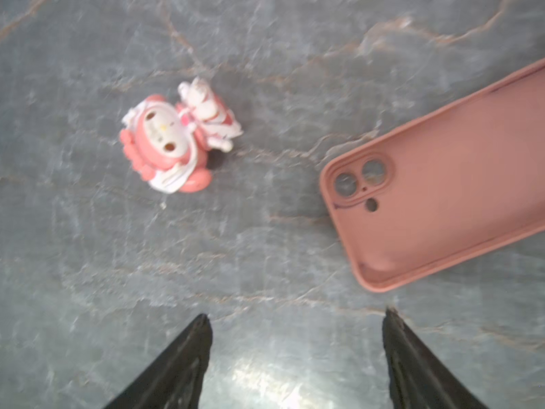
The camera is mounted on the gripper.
The vacant pink phone case located at <472, 169> has a depth from the camera of one hundred seventeen millimetres.
Of pixel <373, 290> and pixel <57, 37>, the one nearer the lens is pixel <373, 290>.
The depth offset of pixel <59, 74> relative to pixel <177, 142> is sixty-nine millimetres.
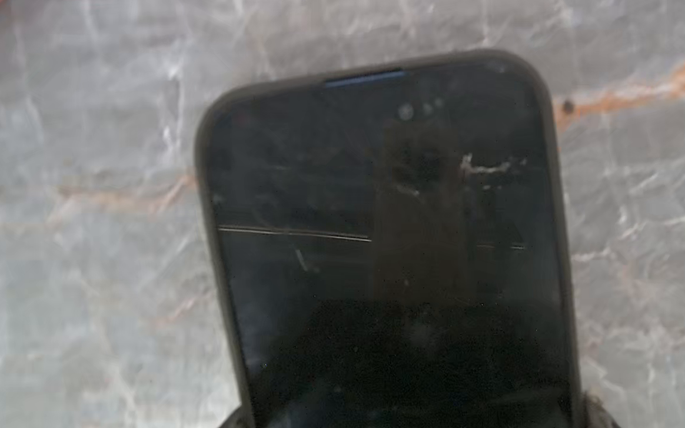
Pixel <631, 122> has a depth from the camera of seventy-seven millimetres.
Of pixel <177, 240> and pixel <642, 73>, the one nearer the lens is pixel <642, 73>.
The depth offset of pixel <6, 278> relative to pixel <361, 403> is twenty-two millimetres.
